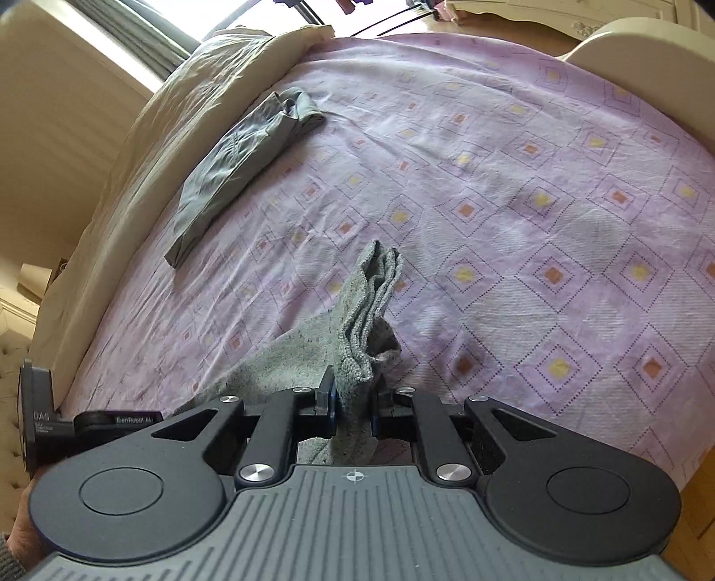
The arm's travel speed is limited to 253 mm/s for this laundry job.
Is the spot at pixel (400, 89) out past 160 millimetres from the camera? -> yes
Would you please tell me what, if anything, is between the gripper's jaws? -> The gripper has a bunched-up piece of grey fabric between its jaws.
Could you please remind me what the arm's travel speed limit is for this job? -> The arm's travel speed limit is 253 mm/s.
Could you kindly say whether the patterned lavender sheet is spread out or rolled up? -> Spread out
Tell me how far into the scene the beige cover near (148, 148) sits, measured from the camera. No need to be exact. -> 946 millimetres
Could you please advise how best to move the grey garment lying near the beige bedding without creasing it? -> Lift it gently, keeping it flat
